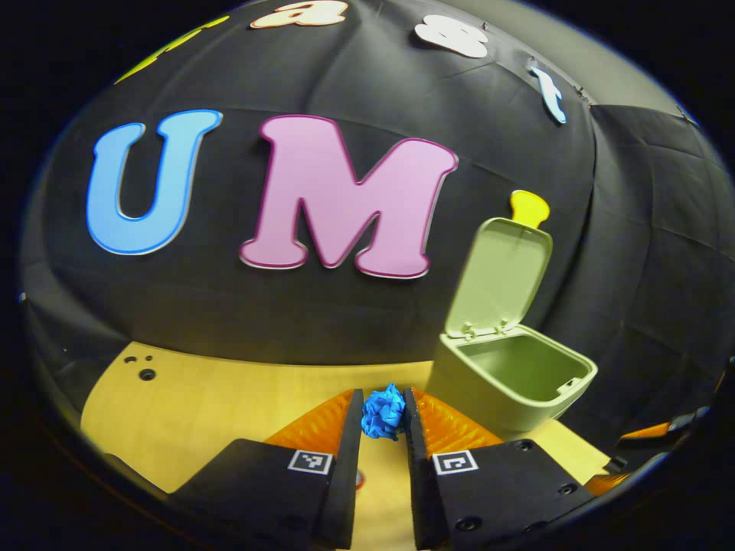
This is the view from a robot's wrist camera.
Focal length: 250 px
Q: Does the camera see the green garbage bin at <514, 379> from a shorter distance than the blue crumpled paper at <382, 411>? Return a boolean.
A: false
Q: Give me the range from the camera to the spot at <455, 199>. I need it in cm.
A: approx. 45.6 cm
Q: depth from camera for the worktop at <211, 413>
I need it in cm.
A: approx. 35.8 cm
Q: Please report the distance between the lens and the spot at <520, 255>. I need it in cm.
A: approx. 33.5 cm
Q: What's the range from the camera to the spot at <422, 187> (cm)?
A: approx. 43.3 cm
